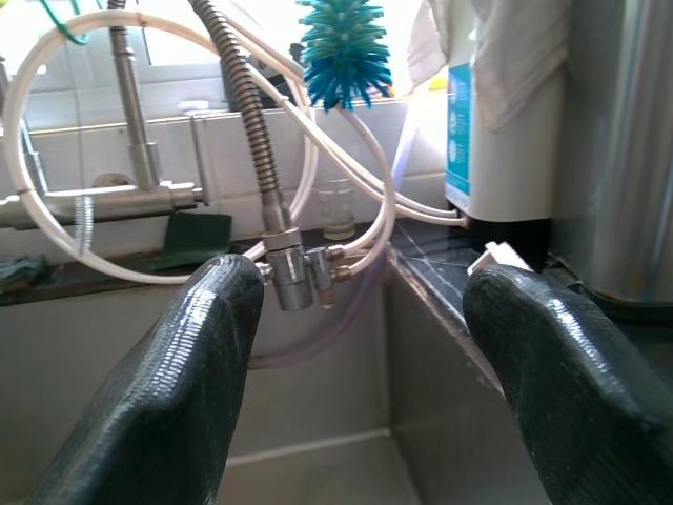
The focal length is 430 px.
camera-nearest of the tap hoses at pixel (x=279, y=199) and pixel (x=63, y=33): the tap hoses at pixel (x=279, y=199)
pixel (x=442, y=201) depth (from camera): 433 mm
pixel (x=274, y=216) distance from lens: 256 mm
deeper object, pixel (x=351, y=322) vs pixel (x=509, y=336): pixel (x=351, y=322)
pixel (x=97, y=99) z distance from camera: 433 mm
